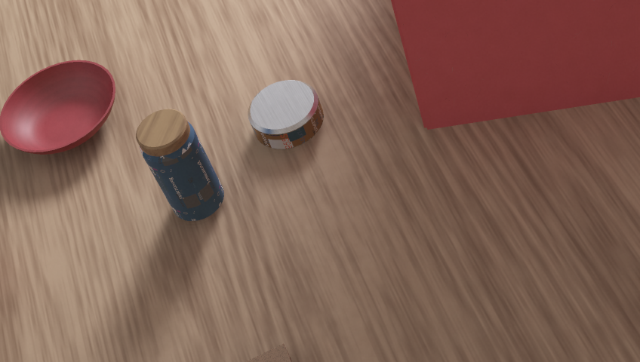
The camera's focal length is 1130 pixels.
What is the direct line distance between the jar near column 180, row 164 and the bowl near column 58, row 107? A rough figure will do. Write numbers in words.
One foot.
Distance, pixel column 370, row 307 to the can near column 285, row 114? A rough figure will do. Write numbers in words.
One foot.
Compare the depth of the jar near column 180, row 164 and the bowl near column 58, row 107. Which is farther?
The bowl.
Pick the nearer of pixel column 93, row 26 and the can near column 285, row 114.
The can near column 285, row 114.
